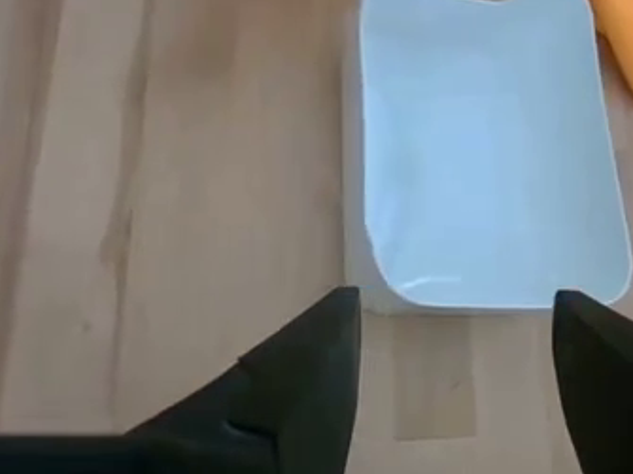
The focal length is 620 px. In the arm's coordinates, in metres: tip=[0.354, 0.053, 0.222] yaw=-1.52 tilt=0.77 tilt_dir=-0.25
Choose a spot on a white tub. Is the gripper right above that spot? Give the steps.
White tub: pixel (486, 146)
Where the gripper would land: (301, 395)
Error right in the image ≈ 0.110 m
Error up in the image ≈ 0.158 m
Image right, in the arm's axes = (cos(yaw), sin(yaw)) = (cos(-1.52), sin(-1.52)) = (0.051, -0.999)
Image up, in the arm's axes = (-sin(yaw), cos(yaw)) = (0.999, 0.051)
Move = error right × image right + error up × image up = 0.110 × (0.051, -0.999) + 0.158 × (0.999, 0.051) = (0.163, -0.102) m
Goal = tip + move = (0.354, 0.053) + (0.163, -0.102) = (0.517, -0.049) m
Distance to move = √(0.163² + (-0.102)²) = 0.192 m
Lined up (within 0.02 m)? 0.192 ≥ 0.02, so no
